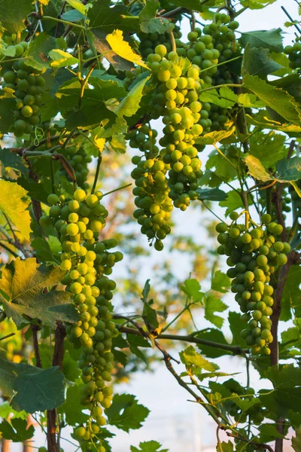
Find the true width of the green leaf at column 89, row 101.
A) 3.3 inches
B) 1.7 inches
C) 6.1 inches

A)

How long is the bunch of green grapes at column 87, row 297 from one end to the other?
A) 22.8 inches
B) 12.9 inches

B)

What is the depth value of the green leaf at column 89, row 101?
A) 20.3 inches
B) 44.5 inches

B)

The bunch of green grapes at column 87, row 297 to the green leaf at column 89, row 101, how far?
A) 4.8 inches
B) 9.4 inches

B)

